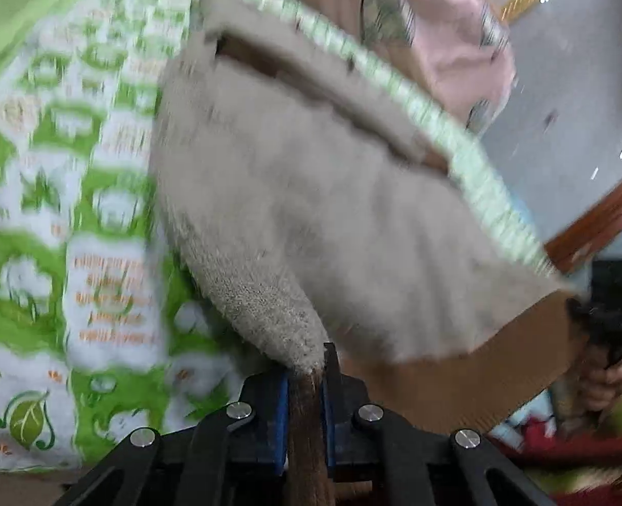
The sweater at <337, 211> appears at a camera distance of 22.7 cm.
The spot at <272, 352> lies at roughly 10.5 cm from the camera.
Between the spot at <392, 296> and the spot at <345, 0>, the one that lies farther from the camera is the spot at <345, 0>.
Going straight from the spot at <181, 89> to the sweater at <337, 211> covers 14.4 cm.
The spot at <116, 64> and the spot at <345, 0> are 59.2 cm apart.
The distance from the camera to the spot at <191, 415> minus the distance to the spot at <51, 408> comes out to 3.2 cm.
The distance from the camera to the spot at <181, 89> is 18.8 cm.
